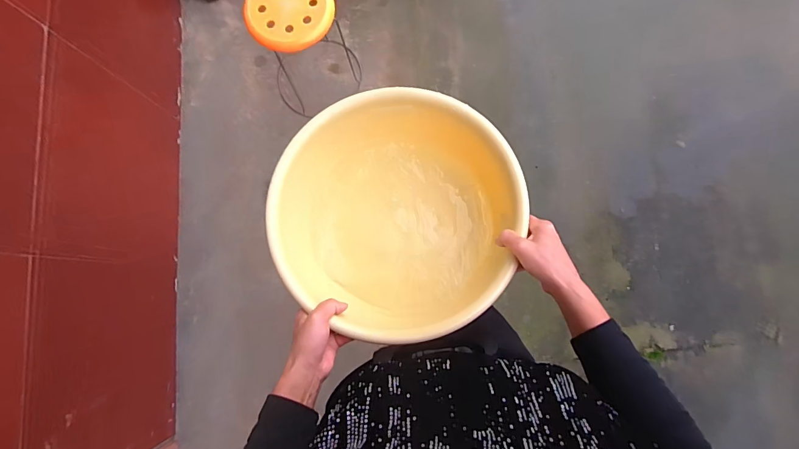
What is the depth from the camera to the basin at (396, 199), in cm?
61.2
